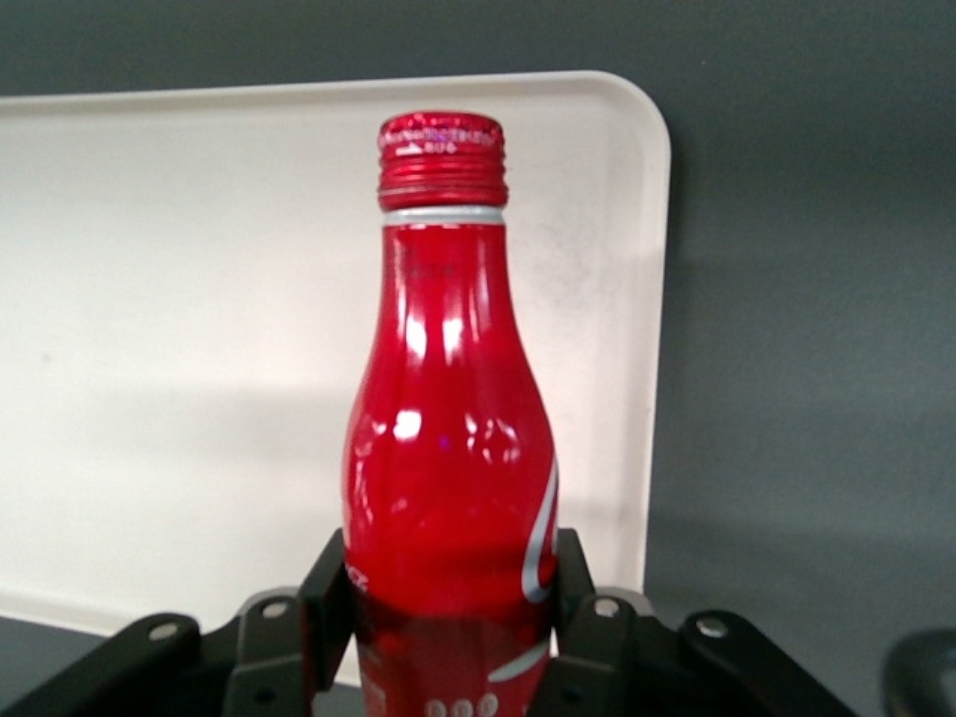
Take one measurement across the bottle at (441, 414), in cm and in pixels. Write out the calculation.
True size ≈ 4.2 cm
Opposite edges: (351, 414), (545, 414)
Size in pixels = 545 - 351 = 194 px
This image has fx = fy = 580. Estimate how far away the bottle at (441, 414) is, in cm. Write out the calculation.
Depth = focal length * true size / size in pixels = 580 * 4.2 / 194 = 12.6 cm
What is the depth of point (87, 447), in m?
0.308
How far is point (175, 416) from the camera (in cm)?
29.6
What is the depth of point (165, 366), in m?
0.296
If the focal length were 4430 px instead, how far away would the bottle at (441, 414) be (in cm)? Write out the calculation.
Depth = focal length * true size / size in pixels = 4430 * 4.2 / 194 = 95.9 cm
